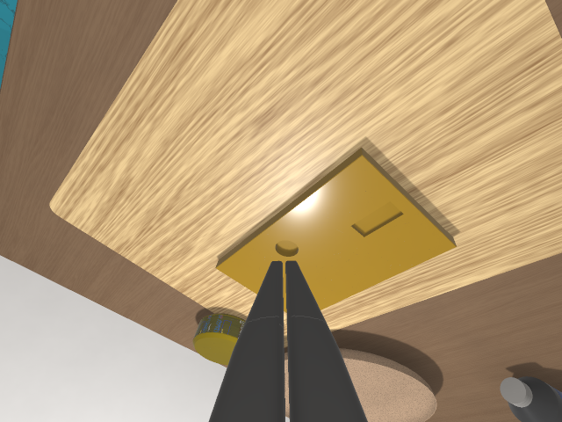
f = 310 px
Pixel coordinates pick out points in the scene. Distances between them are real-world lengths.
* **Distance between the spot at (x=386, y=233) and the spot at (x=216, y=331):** 25.5 centimetres
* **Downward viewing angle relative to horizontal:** 49 degrees
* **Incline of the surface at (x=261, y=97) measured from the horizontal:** 0 degrees
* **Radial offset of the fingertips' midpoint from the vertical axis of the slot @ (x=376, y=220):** 11.2 centimetres
